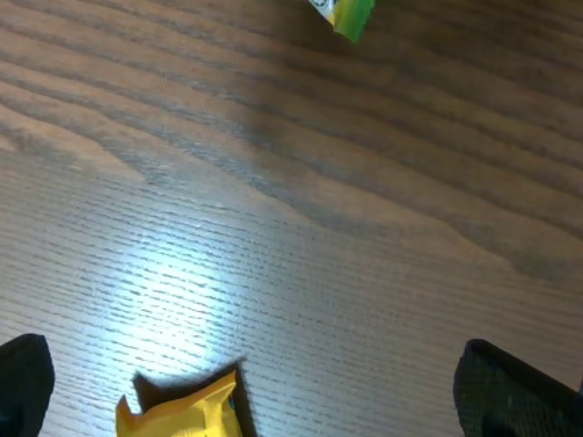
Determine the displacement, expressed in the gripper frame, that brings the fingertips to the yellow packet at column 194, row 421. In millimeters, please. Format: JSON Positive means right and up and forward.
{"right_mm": -23, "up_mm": -93, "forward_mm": 56}
